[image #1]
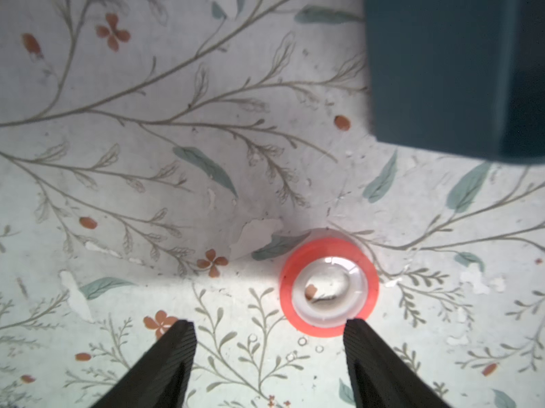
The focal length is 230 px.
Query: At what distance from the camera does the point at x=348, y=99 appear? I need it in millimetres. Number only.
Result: 98
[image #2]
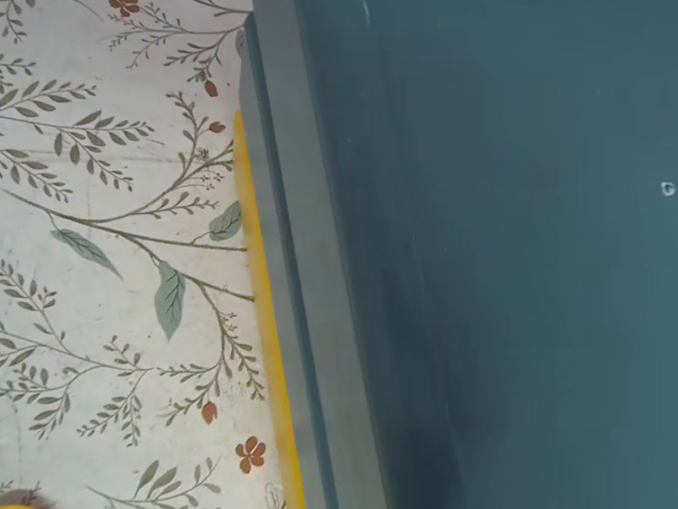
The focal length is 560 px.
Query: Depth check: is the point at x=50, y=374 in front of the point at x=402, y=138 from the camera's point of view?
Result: No.
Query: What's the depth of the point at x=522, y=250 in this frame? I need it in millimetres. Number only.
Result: 130
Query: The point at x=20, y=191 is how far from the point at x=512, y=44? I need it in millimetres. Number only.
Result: 277
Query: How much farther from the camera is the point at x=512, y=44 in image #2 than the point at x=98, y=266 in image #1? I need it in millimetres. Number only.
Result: 26
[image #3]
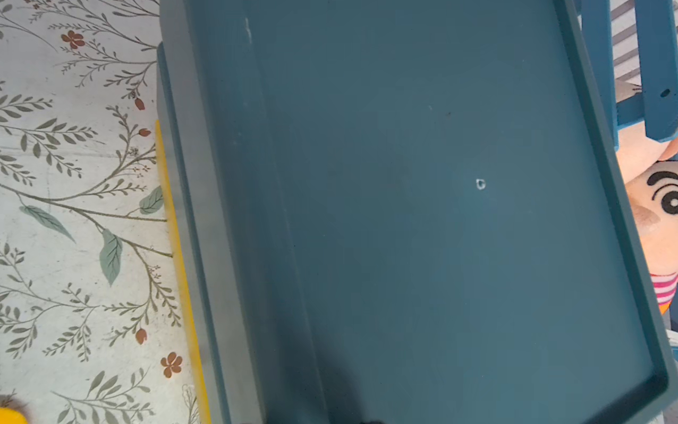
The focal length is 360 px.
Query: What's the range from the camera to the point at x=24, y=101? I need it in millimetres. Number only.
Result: 258
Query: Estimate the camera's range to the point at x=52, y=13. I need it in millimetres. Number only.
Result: 281
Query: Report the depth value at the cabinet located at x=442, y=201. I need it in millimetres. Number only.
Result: 127
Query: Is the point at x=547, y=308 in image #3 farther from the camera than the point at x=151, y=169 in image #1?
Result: Yes.
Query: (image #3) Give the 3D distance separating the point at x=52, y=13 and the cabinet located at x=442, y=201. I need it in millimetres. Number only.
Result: 336
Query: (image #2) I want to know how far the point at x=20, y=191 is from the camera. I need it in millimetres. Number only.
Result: 325
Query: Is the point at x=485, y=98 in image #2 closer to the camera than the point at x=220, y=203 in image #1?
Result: No.
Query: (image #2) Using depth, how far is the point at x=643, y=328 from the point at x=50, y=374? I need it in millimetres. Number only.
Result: 283
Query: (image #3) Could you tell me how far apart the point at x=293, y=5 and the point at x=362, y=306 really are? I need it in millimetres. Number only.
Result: 90
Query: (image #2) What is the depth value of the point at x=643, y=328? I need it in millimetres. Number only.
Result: 133
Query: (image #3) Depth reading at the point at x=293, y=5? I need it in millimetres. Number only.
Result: 116
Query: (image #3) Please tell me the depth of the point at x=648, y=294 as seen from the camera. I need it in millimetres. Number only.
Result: 167
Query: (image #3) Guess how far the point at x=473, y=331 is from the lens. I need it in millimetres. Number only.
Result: 120
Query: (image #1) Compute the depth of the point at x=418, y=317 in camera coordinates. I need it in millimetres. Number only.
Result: 127
